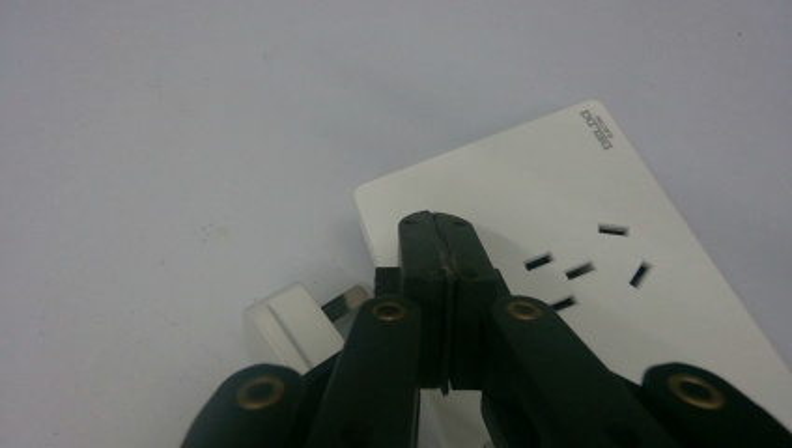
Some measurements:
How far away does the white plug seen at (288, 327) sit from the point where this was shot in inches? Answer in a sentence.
Relative to the camera, the white plug seen at (288, 327) sits at a depth of 4.0 inches.
